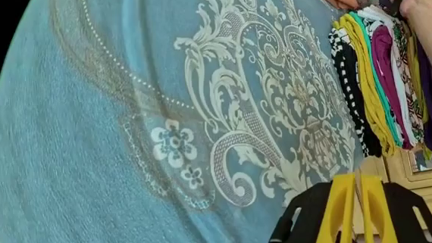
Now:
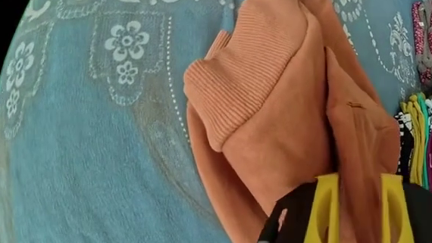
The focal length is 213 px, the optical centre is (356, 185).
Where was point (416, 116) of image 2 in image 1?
[352, 29]
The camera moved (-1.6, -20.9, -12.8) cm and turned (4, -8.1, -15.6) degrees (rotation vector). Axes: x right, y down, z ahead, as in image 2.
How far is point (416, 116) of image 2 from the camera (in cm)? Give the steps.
Match in image 1: (352, 29)
Lens distortion: too large to triangulate
Estimated depth: about 77.6 cm
